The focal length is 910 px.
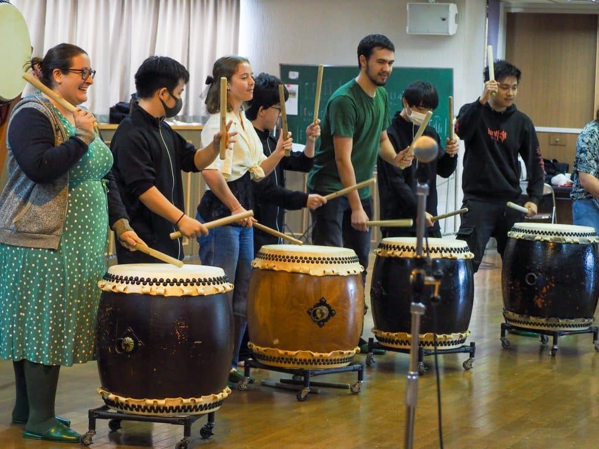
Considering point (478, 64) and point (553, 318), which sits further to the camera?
point (478, 64)

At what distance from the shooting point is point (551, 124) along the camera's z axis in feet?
34.2

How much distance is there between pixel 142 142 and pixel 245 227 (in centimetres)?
84

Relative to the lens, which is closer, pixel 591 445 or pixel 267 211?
pixel 591 445

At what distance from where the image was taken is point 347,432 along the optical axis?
339 cm

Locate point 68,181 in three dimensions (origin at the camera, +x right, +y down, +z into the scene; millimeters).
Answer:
(-799, -148, 3148)

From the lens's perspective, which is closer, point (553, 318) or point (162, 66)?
point (162, 66)

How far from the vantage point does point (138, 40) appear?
7859 millimetres

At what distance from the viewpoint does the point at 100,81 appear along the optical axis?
7.48 m

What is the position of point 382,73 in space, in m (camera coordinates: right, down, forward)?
(0.40, -0.73, 4.43)

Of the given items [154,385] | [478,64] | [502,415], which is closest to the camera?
[154,385]

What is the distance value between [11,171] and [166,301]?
72 cm

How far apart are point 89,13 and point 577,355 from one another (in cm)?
471

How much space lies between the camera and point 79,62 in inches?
123

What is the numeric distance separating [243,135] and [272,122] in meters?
0.45

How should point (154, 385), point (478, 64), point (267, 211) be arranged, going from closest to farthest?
point (154, 385) → point (267, 211) → point (478, 64)

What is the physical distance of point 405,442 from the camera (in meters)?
2.37

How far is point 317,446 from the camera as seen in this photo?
3.21 metres

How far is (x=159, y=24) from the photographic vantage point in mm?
8086

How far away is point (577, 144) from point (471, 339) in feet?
4.45

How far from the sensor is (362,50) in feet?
14.7

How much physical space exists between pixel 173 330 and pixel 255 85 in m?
1.64

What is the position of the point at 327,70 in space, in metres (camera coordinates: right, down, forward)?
(0.28, -1.53, 9.05)
